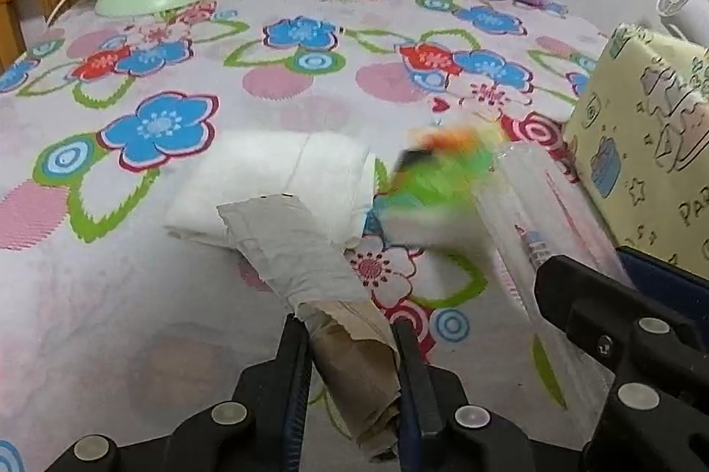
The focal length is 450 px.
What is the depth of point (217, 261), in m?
0.20
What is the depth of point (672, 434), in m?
0.04
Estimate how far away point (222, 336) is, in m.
0.18
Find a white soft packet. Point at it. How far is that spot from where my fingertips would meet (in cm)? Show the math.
Where the fingertips would meet: at (344, 330), depth ≈ 13.1 cm
White soft packet: at (329, 171), depth ≈ 21.1 cm
Ahead = object depth - fingertip depth = 21.1 - 13.1 = 8.0 cm
Right of the fingertips ≈ -0.7 cm
Down from the fingertips ≈ -5.4 cm
Distance = √(ahead² + right² + down²) = √(8.0² + (-0.7)² + (-5.4)²) = 9.7 cm
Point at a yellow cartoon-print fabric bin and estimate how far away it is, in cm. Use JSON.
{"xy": [704, 165], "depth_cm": 14.5}
